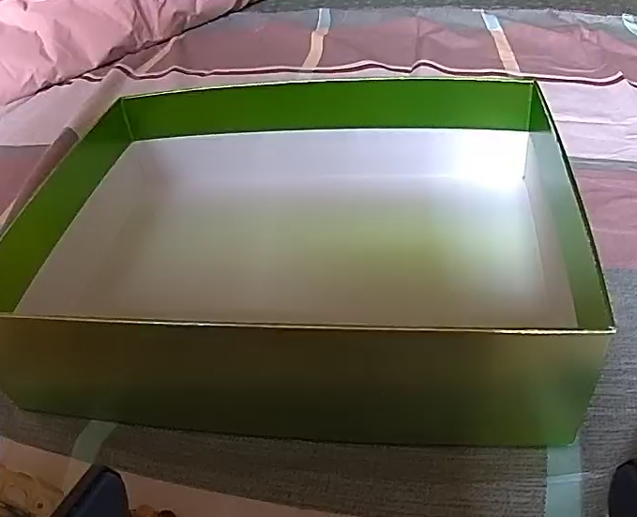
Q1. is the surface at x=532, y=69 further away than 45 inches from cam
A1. Nope

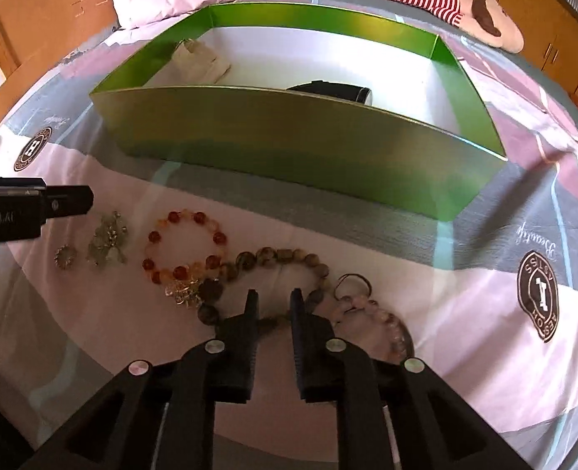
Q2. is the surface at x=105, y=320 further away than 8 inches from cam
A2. Nope

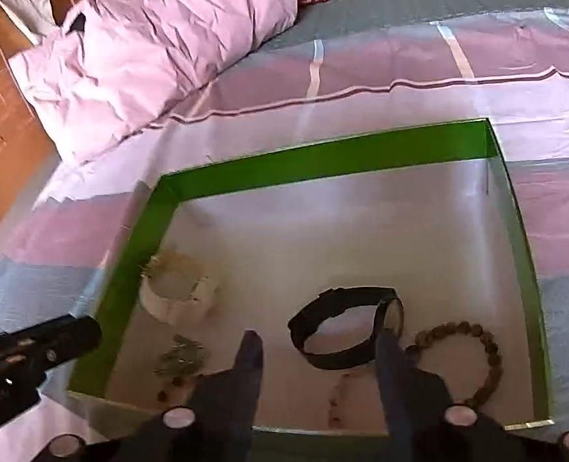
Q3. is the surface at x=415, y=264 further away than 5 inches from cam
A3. Yep

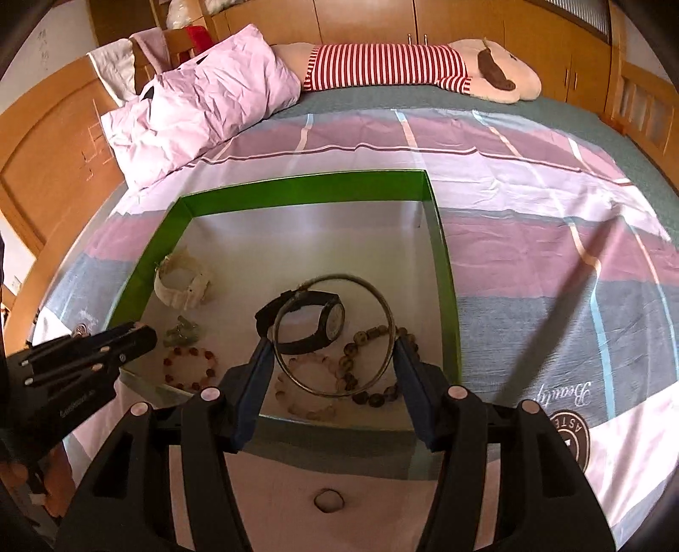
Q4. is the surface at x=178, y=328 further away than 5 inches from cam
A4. Yep

